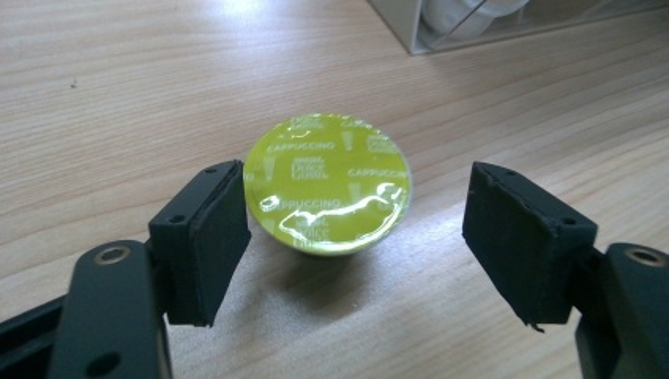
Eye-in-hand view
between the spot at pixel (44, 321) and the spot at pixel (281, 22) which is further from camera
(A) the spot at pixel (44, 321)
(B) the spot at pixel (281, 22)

(B)

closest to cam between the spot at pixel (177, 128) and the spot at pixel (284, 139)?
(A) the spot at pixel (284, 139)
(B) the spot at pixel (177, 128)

(A)

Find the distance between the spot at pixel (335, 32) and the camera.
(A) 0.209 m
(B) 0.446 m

(A)

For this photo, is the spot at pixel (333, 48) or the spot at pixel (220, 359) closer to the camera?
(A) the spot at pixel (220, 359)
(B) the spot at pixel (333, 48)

(A)

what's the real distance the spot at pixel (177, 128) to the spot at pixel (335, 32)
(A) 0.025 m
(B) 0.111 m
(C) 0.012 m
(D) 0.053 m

(B)

